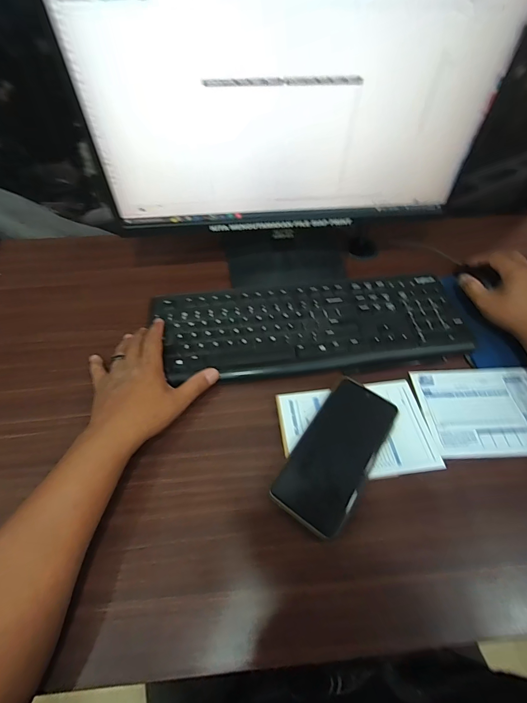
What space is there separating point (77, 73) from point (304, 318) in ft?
1.22

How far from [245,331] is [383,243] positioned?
1.060ft

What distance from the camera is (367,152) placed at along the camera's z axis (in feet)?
1.40

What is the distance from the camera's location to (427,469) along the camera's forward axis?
366 millimetres

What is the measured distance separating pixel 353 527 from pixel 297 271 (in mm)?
361

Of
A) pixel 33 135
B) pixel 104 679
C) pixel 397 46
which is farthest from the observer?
pixel 33 135

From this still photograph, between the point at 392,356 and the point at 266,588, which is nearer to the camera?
the point at 266,588

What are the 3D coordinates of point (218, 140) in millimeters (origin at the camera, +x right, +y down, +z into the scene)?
(-55, -261, 395)

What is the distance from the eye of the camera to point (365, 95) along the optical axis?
1.220ft

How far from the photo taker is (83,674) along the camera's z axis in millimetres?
276

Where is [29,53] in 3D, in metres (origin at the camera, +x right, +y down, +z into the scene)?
(-0.301, -0.384, 0.406)

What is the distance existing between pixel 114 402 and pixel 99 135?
309mm

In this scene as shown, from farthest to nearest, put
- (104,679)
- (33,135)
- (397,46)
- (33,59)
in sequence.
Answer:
(33,135) → (33,59) → (397,46) → (104,679)

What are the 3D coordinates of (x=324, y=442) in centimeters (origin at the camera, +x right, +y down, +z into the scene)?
(6.6, 9.7, 36.4)

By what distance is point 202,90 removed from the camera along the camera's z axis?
0.35m

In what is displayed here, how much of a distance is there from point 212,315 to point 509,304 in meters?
0.40

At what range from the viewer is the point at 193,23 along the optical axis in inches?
12.08

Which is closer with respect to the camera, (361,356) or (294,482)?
(294,482)

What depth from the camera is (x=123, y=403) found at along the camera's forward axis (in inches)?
13.75

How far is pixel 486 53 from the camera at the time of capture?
0.35 m

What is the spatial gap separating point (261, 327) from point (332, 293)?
4.88 inches

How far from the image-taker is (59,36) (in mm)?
303

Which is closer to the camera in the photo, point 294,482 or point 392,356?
point 294,482
